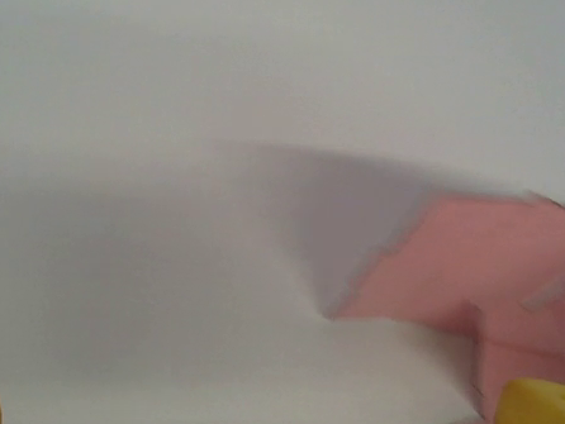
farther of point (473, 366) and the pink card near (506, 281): Point (473, 366).
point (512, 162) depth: 0.32 meters.
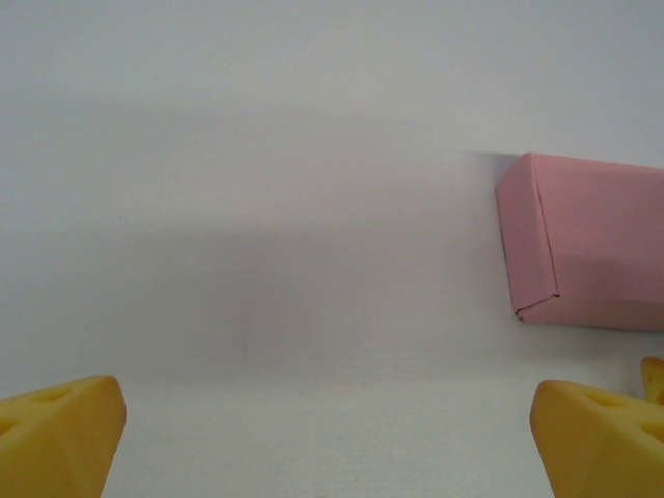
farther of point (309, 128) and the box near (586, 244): Point (309, 128).
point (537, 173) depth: 0.26 meters.
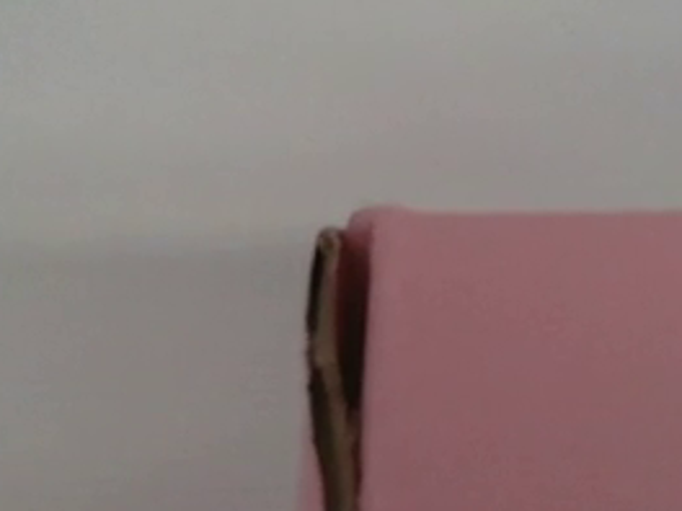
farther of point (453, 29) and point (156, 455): Point (453, 29).
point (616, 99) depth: 0.36 meters.
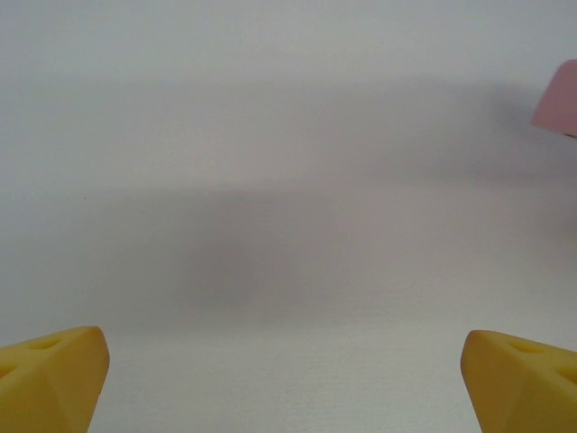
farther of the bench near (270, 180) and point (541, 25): Point (541, 25).
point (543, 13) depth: 0.36 meters.
